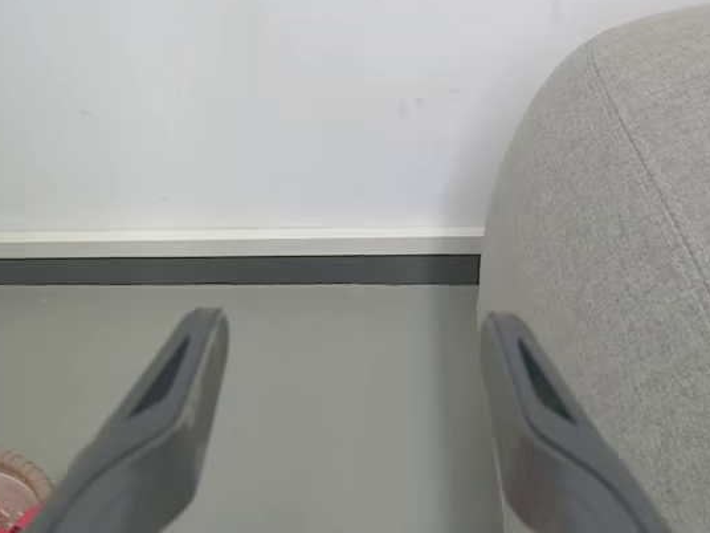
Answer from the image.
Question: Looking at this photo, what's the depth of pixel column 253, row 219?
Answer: 25.0 inches.

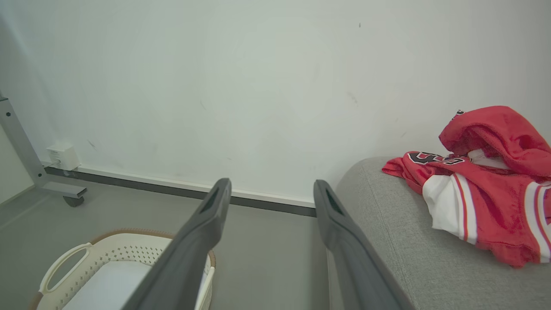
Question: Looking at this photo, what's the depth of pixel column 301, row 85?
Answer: 21.8 inches.

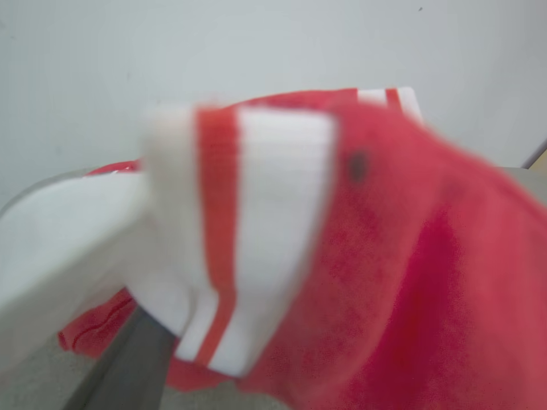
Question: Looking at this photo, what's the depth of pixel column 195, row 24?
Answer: 12.0 inches.

